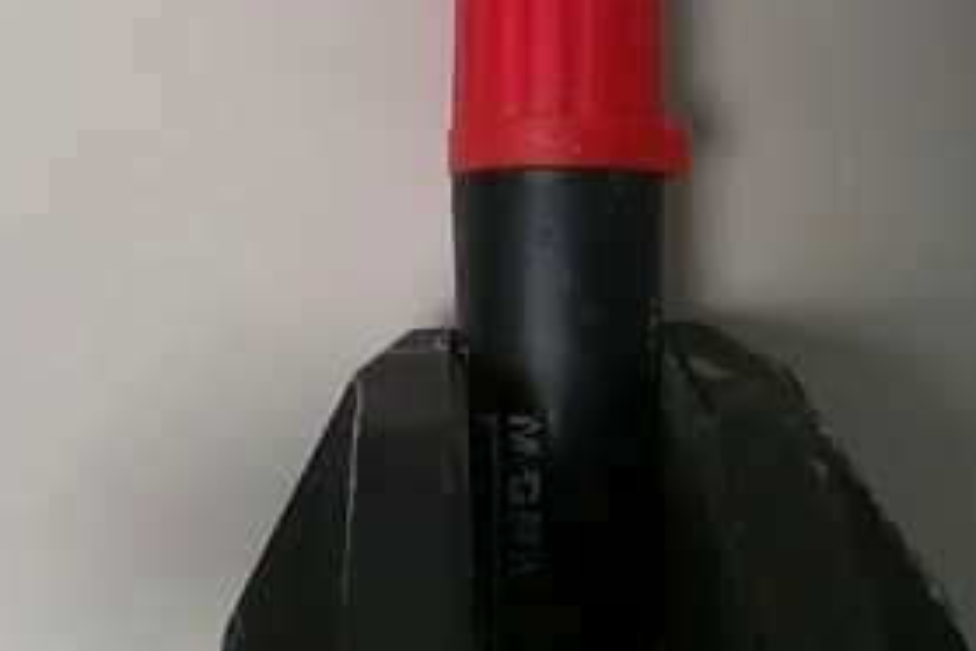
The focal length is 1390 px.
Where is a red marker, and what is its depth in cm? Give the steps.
Location: (554, 162)
Edge pixels: (470, 364), (655, 364)
Apparent size = 655 − 470 = 185 px
Real size ≈ 1.5 cm
Depth = focal length × real size ÷ apparent size = 1390 × 1.5 ÷ 185 = 11.3 cm
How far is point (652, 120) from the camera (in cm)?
11.3
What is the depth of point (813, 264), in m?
0.125
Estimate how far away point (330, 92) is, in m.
0.123
